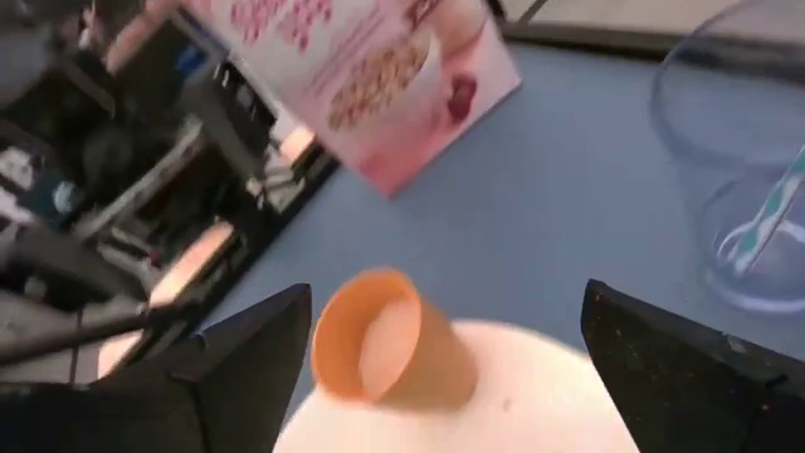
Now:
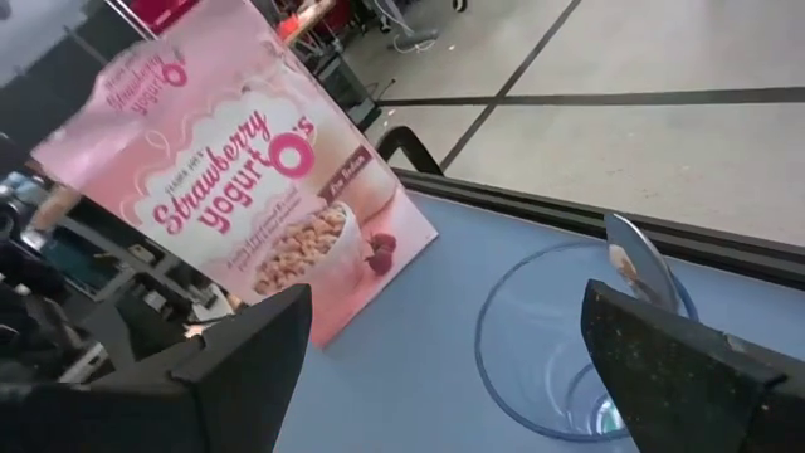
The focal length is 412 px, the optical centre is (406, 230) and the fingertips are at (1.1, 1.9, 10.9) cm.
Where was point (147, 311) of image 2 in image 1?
[238, 106]
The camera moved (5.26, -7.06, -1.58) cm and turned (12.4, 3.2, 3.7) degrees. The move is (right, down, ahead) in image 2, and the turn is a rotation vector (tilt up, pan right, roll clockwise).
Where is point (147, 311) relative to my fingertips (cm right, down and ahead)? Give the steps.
In image 1: (238, 106)
Lens distortion: small
With the camera's turn undone = (238, 106) rotated by (-12.4, -3.2, -3.7) degrees = (213, 208)
Disparity in y = 208 - 311 = -103 px
Pixels from centre = 208 - 230 = -22 px
Depth = (focal length × move down - pixels from centre × move ahead) / disparity = (412 × (-7.06) - (-22) × (-1.58)) / (-103) = (-2908.72 - 34.76) / (-103) = -2943.48 / (-103) = 28.6 cm
Right of the camera ≈ -18.3 cm
Down from the camera ≈ 5.7 cm
From the fingertips = (right, down, depth) - fingertips = (-18.3, 5.7, 28.6) - (1.1, 1.9, 10.9) = (-19.4, 3.8, 17.7) cm
Would the fingertips close on that exact spot? no
